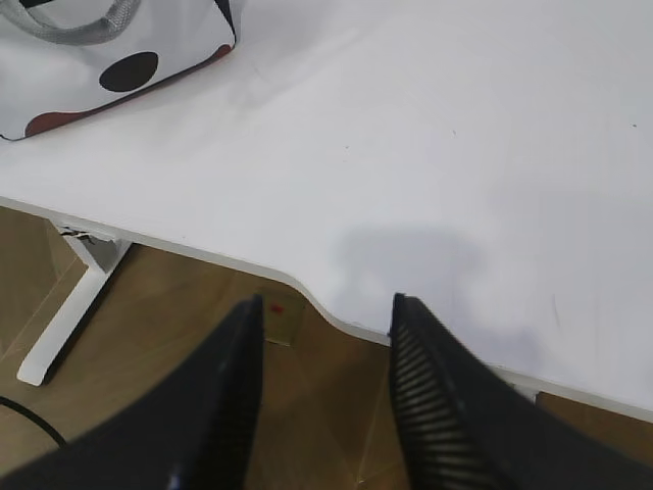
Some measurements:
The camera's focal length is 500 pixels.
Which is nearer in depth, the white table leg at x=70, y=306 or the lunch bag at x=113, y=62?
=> The lunch bag, it seems.
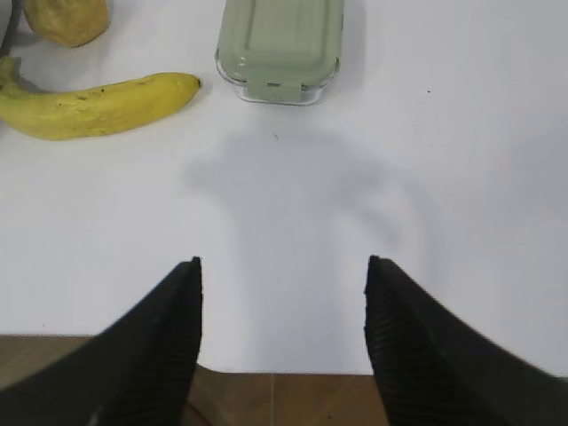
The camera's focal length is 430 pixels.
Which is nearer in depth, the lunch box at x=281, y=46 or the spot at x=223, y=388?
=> The lunch box at x=281, y=46, it seems.
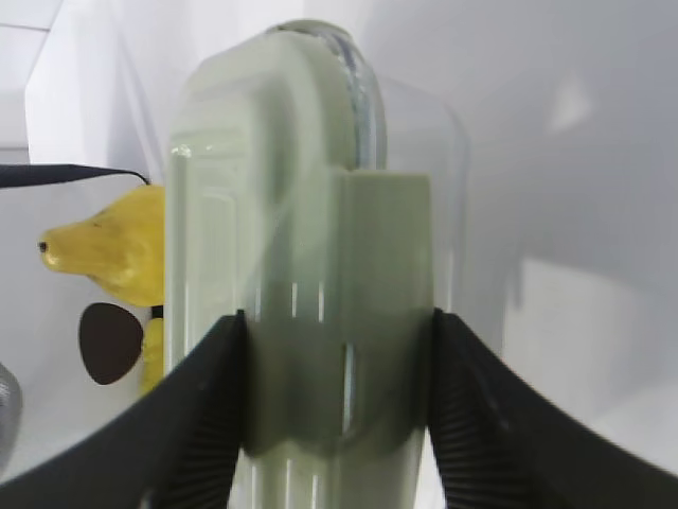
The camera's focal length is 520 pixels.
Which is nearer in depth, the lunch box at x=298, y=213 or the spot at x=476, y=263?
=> The lunch box at x=298, y=213, it seems.
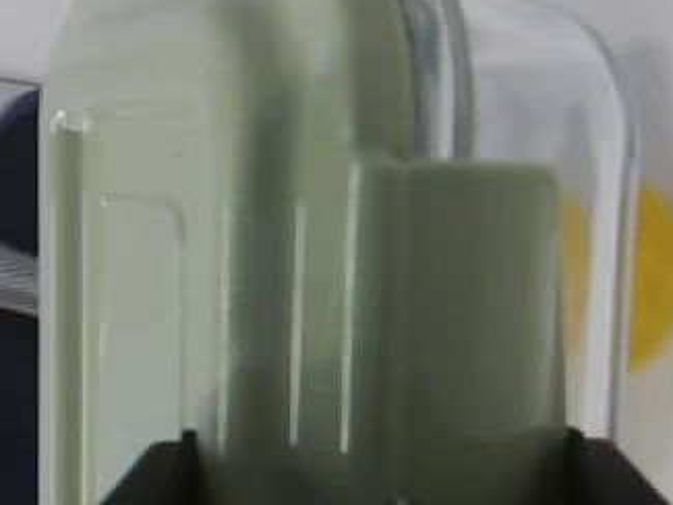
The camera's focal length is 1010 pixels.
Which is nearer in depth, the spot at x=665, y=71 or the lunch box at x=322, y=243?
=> The lunch box at x=322, y=243, it seems.
